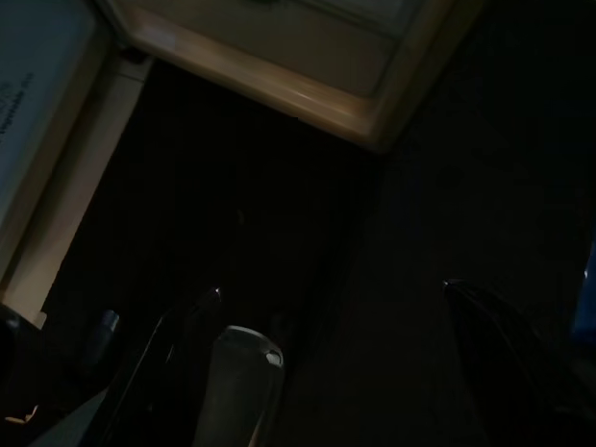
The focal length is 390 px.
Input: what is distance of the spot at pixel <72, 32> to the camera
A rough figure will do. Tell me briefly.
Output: I'd say 0.65m.
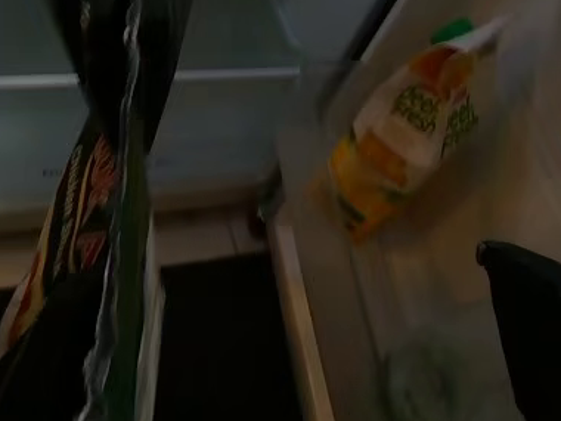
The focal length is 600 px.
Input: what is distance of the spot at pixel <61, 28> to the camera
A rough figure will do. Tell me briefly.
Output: I'd say 0.11m.
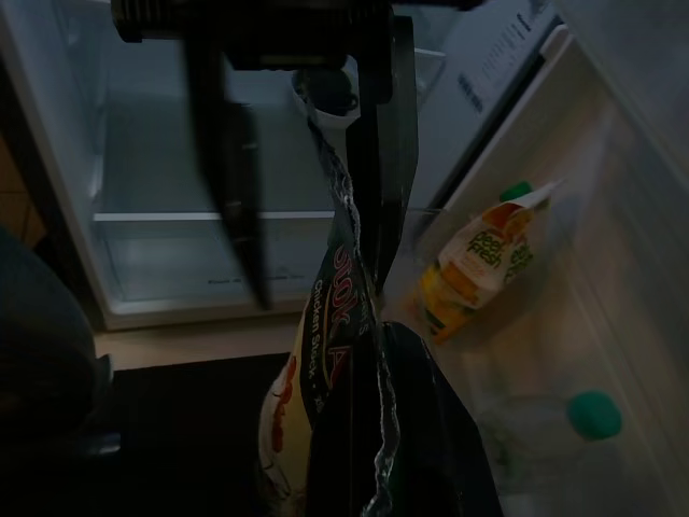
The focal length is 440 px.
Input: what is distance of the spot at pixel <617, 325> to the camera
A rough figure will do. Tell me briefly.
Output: I'd say 0.35m.
